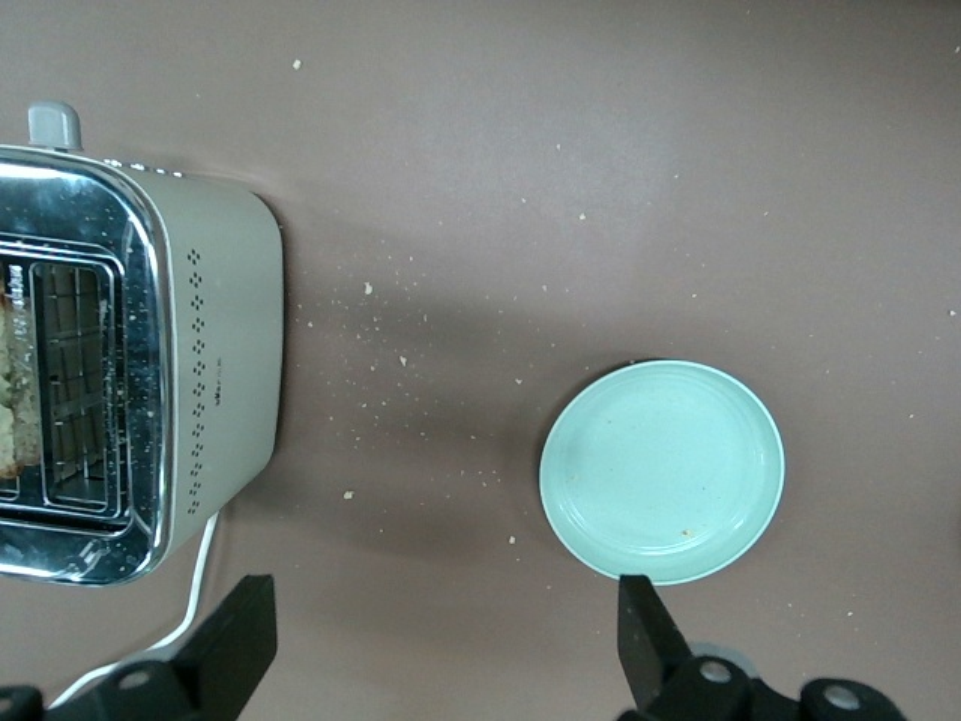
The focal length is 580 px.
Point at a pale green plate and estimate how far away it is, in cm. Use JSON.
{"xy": [662, 469], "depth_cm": 49.5}
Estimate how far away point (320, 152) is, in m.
0.455
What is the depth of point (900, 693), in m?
0.541
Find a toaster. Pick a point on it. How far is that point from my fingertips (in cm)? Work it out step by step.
Where the fingertips would meet: at (448, 587), depth ≈ 16.4 cm
Toaster: at (135, 361), depth ≈ 30.8 cm
Forward = object depth - fingertip depth = 30.8 - 16.4 = 14.4 cm
Right of the fingertips ≈ -17.6 cm
Down from the fingertips ≈ -6.5 cm
Distance = sqrt(forward^2 + right^2 + down^2) = sqrt(14.4^2 + (-17.6)^2 + (-6.5)^2) = 23.7 cm
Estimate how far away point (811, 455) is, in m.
0.493
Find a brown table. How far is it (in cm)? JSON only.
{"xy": [601, 179], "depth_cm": 45.0}
